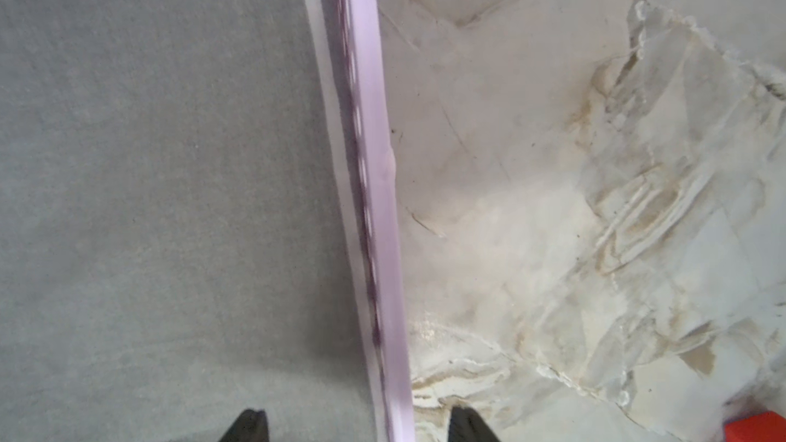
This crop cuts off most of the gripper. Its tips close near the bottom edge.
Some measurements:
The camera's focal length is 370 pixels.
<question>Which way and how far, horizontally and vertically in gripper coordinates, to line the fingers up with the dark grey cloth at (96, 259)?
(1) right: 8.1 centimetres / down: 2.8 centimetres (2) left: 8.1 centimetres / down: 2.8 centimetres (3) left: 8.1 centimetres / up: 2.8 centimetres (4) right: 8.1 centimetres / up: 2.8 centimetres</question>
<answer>3</answer>
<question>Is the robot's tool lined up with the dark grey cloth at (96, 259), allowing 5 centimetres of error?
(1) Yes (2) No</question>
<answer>2</answer>
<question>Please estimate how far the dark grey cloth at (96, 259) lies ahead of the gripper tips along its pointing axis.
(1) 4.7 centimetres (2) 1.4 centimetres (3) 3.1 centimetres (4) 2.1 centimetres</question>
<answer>3</answer>
